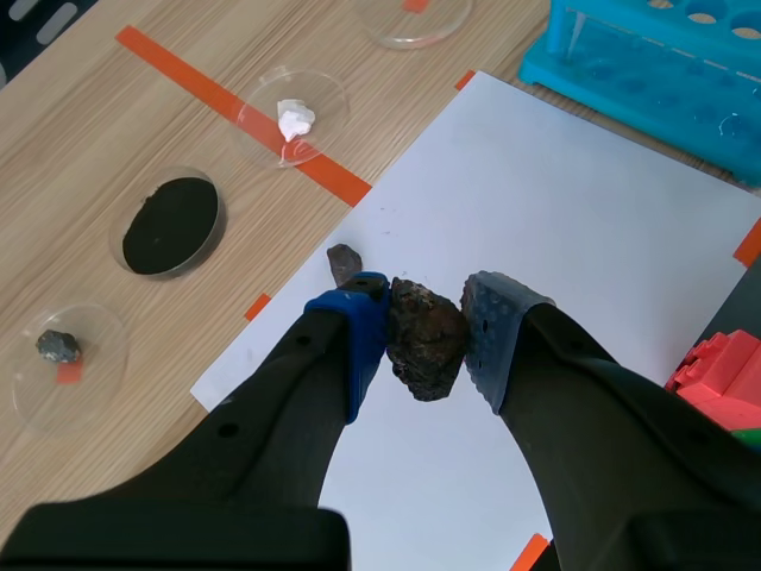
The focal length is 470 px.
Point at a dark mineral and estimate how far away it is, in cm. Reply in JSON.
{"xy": [426, 324], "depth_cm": 13.3}
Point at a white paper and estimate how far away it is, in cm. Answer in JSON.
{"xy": [527, 193], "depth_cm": 29.4}
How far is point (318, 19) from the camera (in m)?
0.39
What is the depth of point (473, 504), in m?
0.24
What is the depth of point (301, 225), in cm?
32.1
